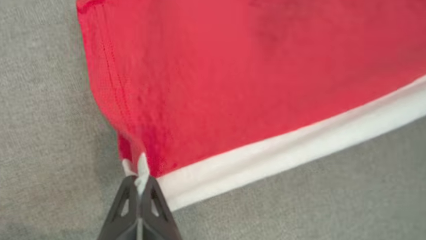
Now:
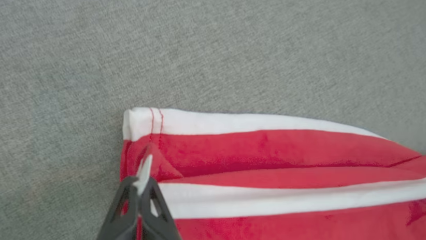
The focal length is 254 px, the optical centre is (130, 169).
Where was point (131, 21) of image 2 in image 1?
out of view
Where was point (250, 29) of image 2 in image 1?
out of view
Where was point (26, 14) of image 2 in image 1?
out of view
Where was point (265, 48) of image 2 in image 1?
out of view
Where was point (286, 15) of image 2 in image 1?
out of view
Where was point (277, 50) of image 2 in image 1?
out of view
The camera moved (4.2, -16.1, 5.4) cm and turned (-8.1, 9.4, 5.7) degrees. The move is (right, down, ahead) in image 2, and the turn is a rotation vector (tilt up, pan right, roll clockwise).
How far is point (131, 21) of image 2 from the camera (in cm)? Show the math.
Same point in image 1: out of view, so can't triangulate
Depth by eye ≈ 13.7 cm
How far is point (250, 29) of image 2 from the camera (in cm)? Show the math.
Same point in image 1: out of view, so can't triangulate
Depth by eye ≈ 15.7 cm
